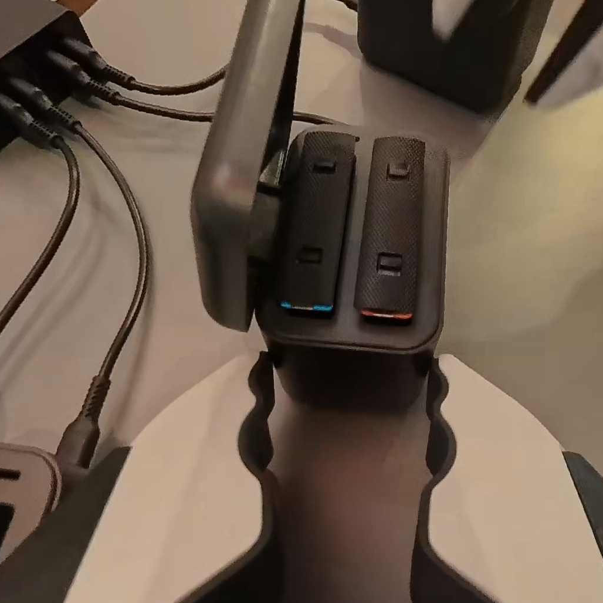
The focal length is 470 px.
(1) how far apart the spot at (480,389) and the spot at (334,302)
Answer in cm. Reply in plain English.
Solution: The actual distance between the spot at (480,389) and the spot at (334,302) is close to 4.1 centimeters.
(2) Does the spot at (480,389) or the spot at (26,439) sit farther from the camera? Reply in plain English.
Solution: Ranking the spot at (480,389) and the spot at (26,439) by depth, the farther comes out as the spot at (26,439).
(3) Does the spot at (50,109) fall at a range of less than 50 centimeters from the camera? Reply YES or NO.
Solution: YES
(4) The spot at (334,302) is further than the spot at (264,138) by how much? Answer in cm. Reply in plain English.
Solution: Depth-wise, the spot at (334,302) exceeds the spot at (264,138) by 2.2 centimeters.
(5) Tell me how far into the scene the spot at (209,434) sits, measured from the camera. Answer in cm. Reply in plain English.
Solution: The z-distance from the camera to the spot at (209,434) is 9.3 centimeters.
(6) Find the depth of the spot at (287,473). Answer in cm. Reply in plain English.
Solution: From the lens, the spot at (287,473) is about 14.7 centimeters away.
